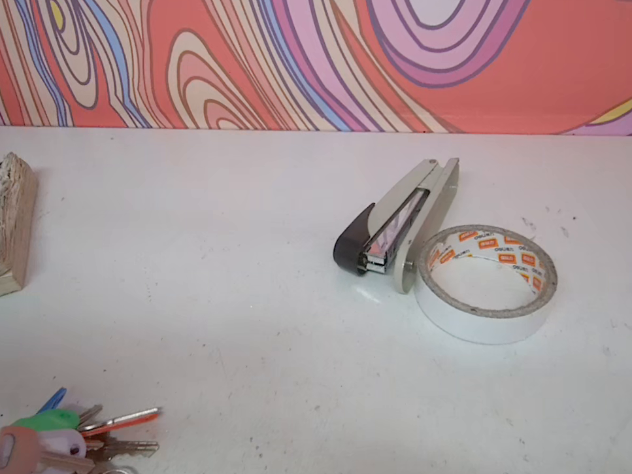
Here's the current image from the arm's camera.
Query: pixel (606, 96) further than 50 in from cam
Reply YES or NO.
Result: NO
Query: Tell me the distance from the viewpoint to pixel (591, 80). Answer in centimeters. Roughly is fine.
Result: 50 cm
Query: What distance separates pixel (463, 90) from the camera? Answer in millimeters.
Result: 529 mm
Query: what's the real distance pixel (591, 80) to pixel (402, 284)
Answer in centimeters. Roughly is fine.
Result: 34 cm
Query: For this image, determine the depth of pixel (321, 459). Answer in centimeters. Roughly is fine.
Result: 24 cm
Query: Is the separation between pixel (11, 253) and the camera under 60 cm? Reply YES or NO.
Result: YES
